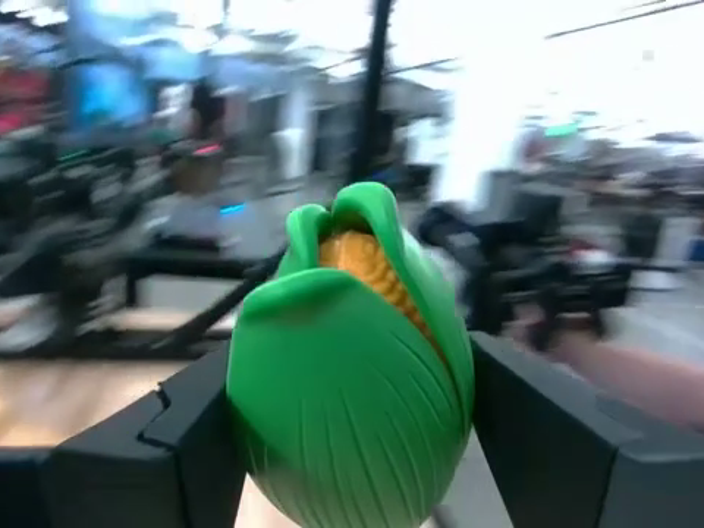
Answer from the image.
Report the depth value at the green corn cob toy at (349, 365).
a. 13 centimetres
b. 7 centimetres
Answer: b
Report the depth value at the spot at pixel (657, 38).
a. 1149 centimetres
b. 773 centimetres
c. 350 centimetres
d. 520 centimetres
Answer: c
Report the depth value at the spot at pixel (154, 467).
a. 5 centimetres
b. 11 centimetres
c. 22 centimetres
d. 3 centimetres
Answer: a
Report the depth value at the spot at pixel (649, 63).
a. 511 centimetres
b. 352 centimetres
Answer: b
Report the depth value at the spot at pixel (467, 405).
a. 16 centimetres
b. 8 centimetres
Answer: b
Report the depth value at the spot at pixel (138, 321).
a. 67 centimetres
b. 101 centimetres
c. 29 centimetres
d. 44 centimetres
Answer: a
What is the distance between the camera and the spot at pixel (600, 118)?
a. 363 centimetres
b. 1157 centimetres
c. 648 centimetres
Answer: a
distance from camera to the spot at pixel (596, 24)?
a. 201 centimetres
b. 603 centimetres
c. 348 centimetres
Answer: c
